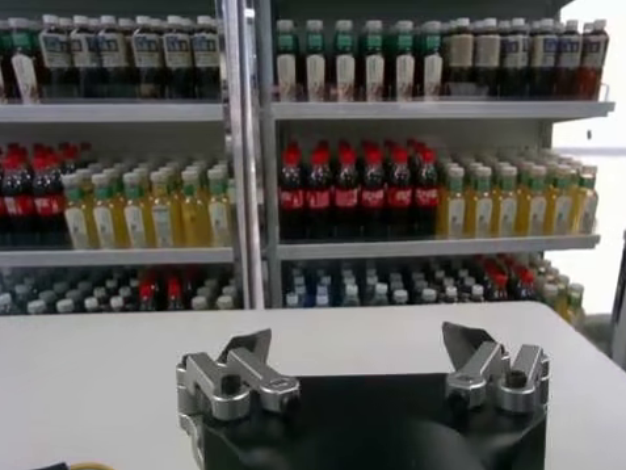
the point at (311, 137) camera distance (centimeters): 141.9
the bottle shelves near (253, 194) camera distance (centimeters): 101.2
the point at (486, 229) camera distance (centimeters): 114.1
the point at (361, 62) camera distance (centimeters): 110.1
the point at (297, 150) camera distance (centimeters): 117.8
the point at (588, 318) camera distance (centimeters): 168.3
